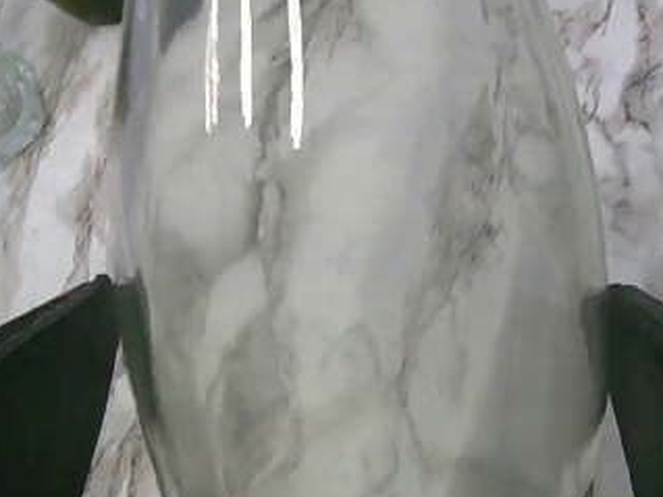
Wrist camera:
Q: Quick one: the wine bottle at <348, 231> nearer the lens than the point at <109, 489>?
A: Yes.
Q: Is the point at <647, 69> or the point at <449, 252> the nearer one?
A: The closer one is the point at <449, 252>.
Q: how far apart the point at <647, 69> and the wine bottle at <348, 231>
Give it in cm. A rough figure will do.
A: Around 23 cm, point to point.
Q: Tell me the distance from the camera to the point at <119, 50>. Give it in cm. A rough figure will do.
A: That's 44 cm.
